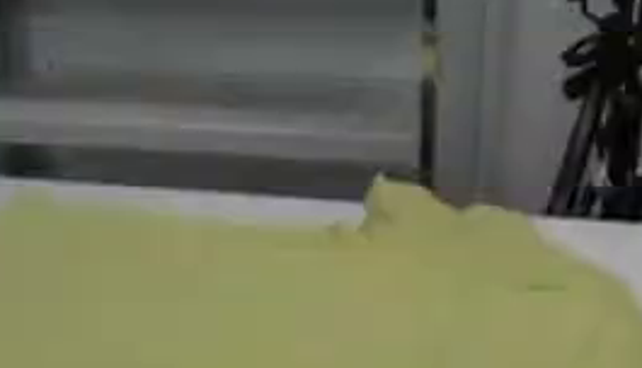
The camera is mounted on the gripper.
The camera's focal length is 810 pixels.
- Distance (pixel [364, 131], pixel [333, 347]) (cm): 71
- real distance pixel [631, 267] to pixel [335, 107] (cm): 81
- measured depth of pixel [631, 267] (cm): 53
